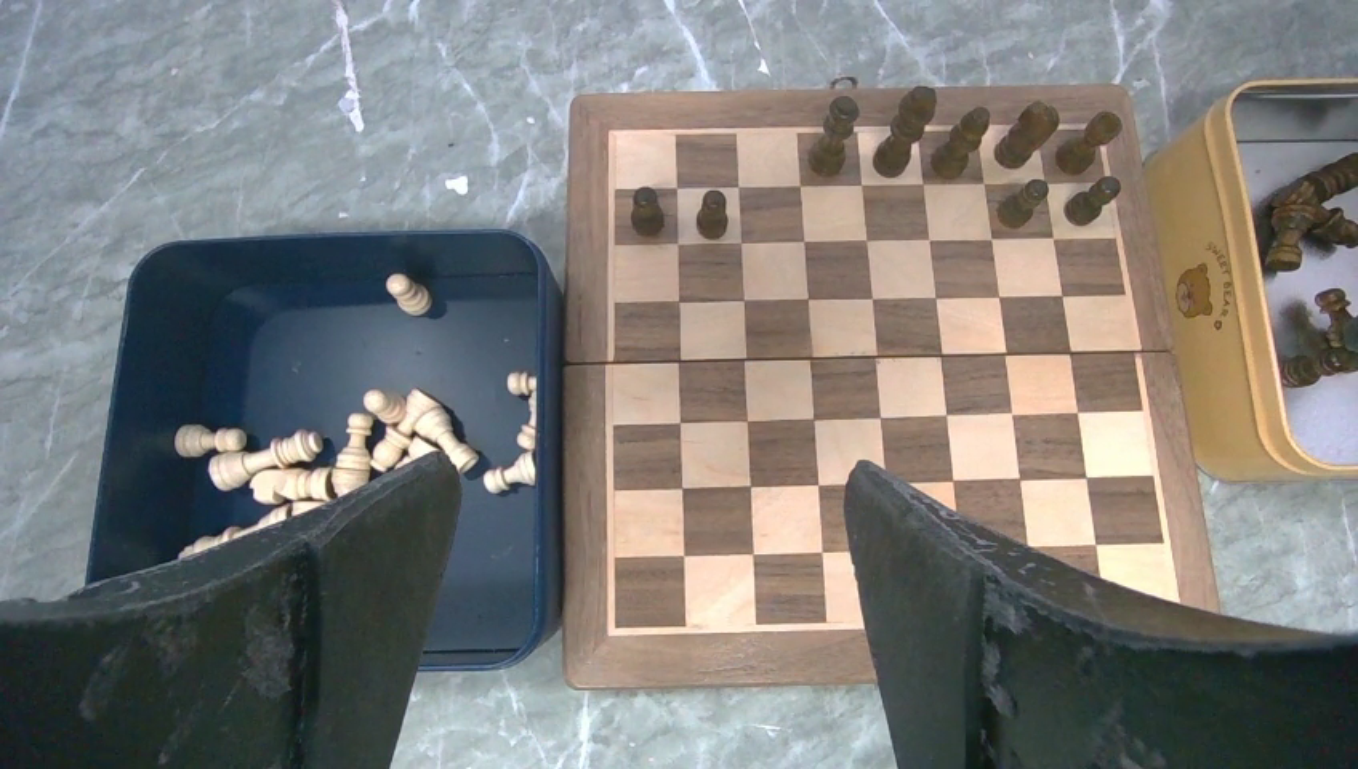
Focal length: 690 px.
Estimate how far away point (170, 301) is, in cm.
31.9
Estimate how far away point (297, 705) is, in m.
0.087
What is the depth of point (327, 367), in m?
0.349
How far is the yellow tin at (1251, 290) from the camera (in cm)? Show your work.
Actual size: about 18.7 cm
Endpoints: (1251, 82), (1251, 479)
Size in the image = 479 - 82 = 397 px
Depth = focal length * actual size / size in the image = 690 * 18.7 / 397 = 32.5 cm
